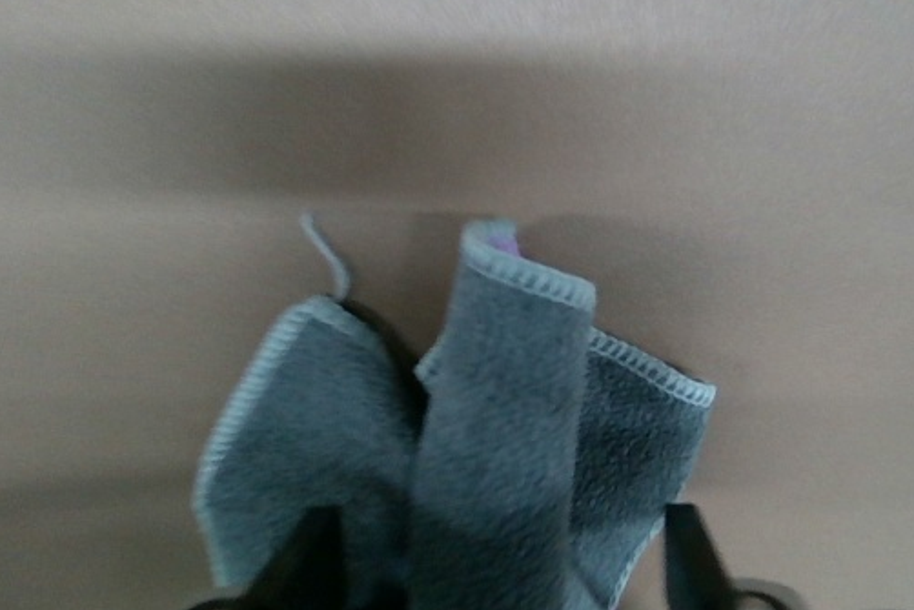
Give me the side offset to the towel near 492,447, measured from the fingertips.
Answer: left by 0.001 m
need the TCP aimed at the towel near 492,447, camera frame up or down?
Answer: up
